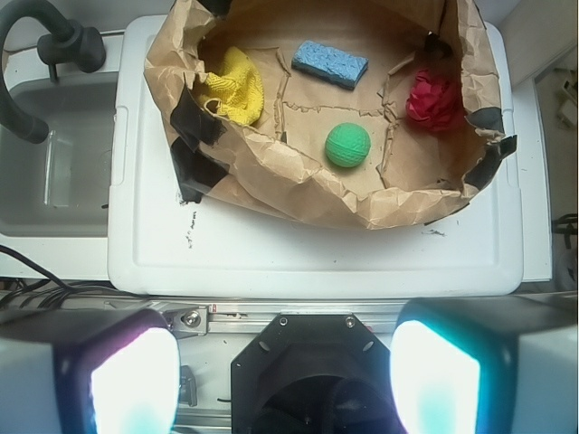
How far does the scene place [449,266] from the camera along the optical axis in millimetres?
265

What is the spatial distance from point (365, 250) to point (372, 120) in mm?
123

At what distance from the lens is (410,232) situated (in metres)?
0.268

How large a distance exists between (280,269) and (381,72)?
8.39 inches

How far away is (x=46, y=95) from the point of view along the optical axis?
29.6cm

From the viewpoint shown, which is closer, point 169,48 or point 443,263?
point 169,48

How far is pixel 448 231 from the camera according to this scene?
0.268 metres

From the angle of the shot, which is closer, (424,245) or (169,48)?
(169,48)

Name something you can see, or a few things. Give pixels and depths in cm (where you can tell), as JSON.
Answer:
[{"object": "white board", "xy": [317, 252], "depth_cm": 26.7}, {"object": "yellow cloth", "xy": [233, 86]}, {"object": "sink", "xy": [54, 154]}]

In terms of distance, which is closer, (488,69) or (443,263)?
(488,69)

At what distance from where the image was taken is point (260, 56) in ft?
0.935

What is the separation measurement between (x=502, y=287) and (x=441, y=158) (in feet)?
0.435

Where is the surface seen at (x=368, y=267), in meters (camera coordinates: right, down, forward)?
(0.084, 0.041, 0.266)

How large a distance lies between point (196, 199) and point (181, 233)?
0.113 ft

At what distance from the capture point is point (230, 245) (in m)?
0.269

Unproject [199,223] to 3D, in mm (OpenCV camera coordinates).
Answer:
(-69, 2, 271)

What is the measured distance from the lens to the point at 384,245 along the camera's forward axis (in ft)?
0.876

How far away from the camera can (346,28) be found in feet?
0.929
